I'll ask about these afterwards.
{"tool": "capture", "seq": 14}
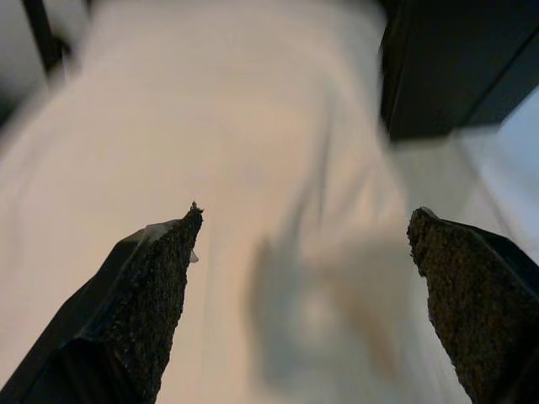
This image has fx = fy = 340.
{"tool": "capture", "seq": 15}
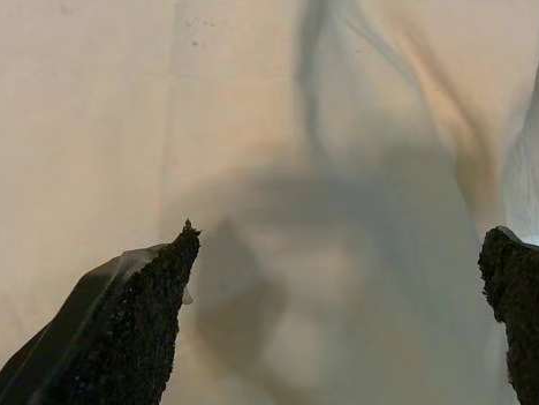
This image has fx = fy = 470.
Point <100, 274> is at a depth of 79 mm.
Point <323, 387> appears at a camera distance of 117 mm.
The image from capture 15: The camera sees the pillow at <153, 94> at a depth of 128 mm.
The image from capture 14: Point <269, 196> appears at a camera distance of 193 mm.
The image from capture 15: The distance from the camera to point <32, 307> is 113 mm.
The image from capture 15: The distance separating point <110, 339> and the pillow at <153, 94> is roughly 78 mm.
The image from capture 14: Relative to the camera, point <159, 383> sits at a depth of 78 mm.
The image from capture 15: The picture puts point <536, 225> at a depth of 642 mm.
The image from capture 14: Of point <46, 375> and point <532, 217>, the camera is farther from point <532, 217>.
